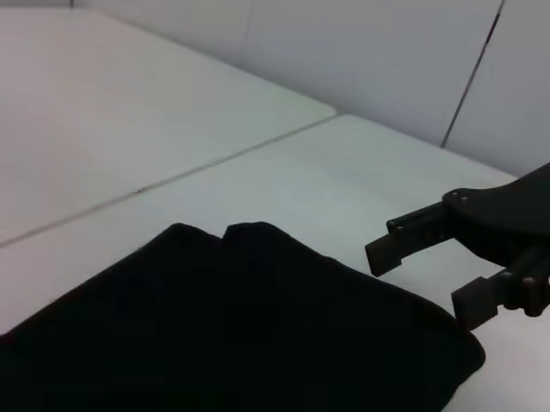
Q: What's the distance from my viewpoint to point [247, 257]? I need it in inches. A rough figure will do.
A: ~15 inches
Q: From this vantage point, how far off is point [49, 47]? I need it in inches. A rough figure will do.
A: ~29 inches
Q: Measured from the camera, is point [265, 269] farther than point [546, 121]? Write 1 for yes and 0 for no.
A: 0
